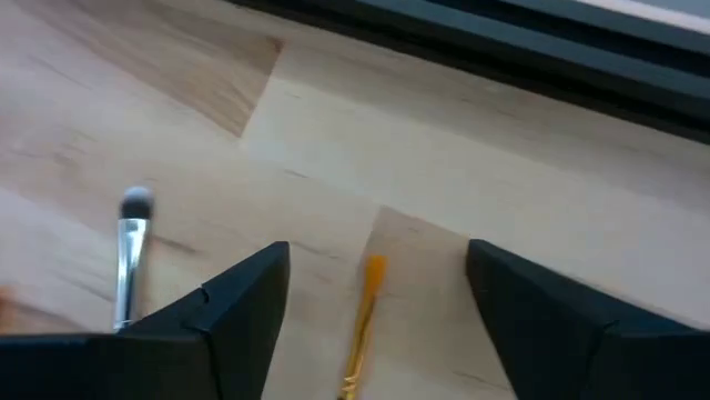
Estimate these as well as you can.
To approach the silver-ferruled brush near [131, 250] from the side facing the orange-tipped brush near [362, 322], do I come in from the left or right, in the camera view? -> right
In standard image coordinates, where y grows downward, which of the orange-tipped brush near [362, 322] or the silver-ferruled brush near [131, 250] has the larger y value? -> the orange-tipped brush
From the camera's view, which side of the silver-ferruled brush near [131, 250] faces away from the orange-tipped brush near [362, 322], left or right, so a sideways reach there won't hit the orange-tipped brush near [362, 322]? -> left
